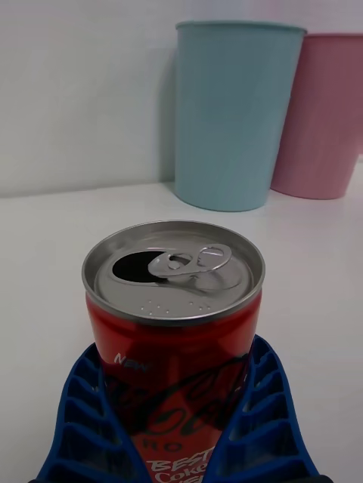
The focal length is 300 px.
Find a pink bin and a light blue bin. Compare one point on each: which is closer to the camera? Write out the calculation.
Pink bin: at (321, 139), depth ≈ 44.1 cm
Light blue bin: at (234, 96), depth ≈ 35.5 cm
Comparison: 35.5 < 44.1
Closer to the camera: light blue bin
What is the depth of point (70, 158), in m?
0.455
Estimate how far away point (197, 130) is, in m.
0.392
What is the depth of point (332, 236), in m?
0.369
